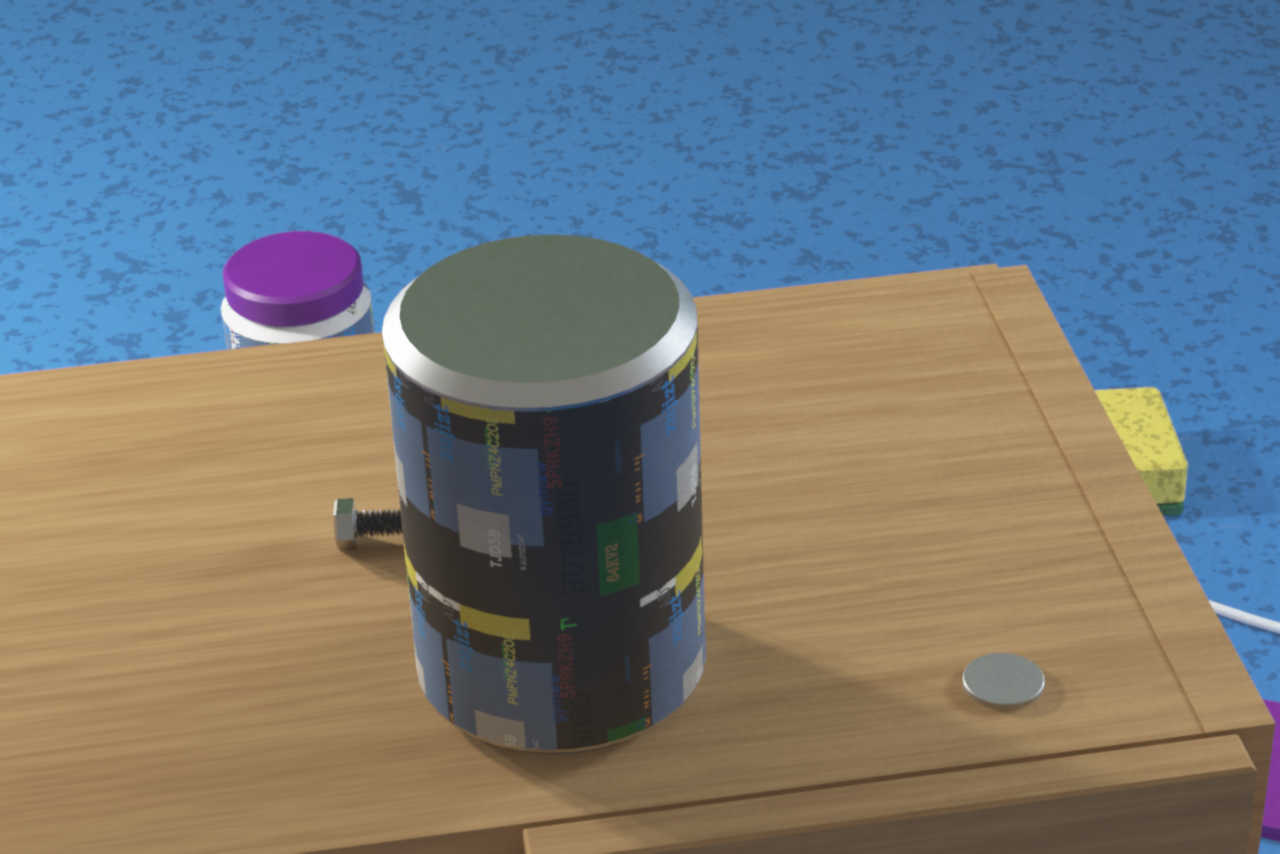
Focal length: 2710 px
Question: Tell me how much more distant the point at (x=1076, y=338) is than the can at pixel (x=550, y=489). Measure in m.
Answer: About 0.696 m further away.

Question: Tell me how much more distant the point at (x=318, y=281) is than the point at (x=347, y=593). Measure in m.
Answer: About 0.437 m further away.

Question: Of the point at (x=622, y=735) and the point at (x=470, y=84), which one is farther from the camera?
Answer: The point at (x=470, y=84) is more distant.

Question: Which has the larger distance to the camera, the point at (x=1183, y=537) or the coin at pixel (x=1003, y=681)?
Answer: The point at (x=1183, y=537) is more distant.

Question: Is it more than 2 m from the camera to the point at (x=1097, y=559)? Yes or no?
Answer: no

